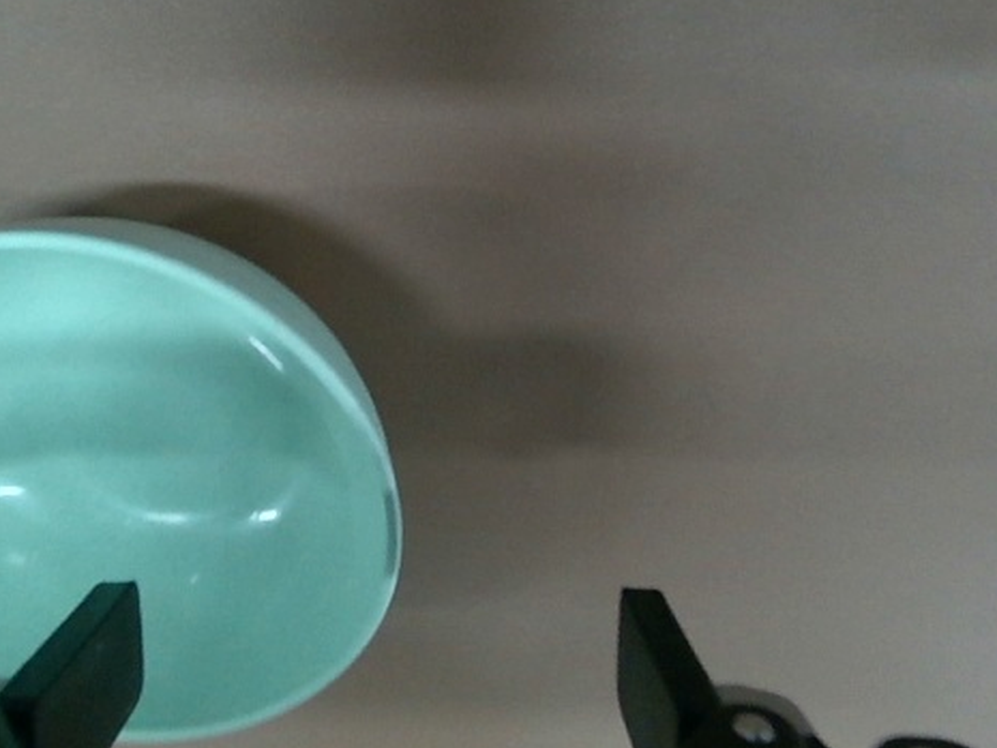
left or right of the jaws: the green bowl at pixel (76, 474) left
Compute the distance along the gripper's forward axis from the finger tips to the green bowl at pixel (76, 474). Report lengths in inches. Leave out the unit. 2.4
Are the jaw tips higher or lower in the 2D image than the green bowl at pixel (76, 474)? lower
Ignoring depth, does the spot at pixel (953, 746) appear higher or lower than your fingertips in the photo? lower
